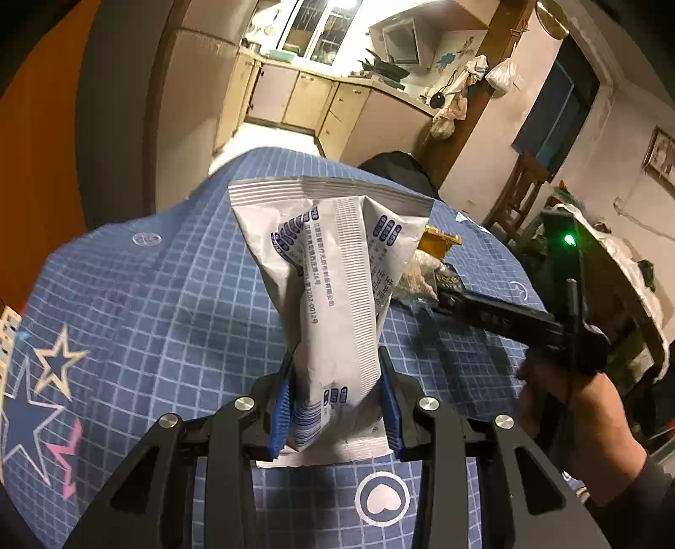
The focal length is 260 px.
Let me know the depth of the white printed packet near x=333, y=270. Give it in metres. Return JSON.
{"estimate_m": 0.088}
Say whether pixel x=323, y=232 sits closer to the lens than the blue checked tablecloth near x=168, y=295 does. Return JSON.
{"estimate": true}
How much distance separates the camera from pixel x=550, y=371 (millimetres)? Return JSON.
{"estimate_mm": 143}
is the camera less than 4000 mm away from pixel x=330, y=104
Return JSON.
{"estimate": true}
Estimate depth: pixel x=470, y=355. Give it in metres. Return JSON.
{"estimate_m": 0.221}
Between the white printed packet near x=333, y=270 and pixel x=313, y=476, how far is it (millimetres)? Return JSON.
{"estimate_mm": 114}
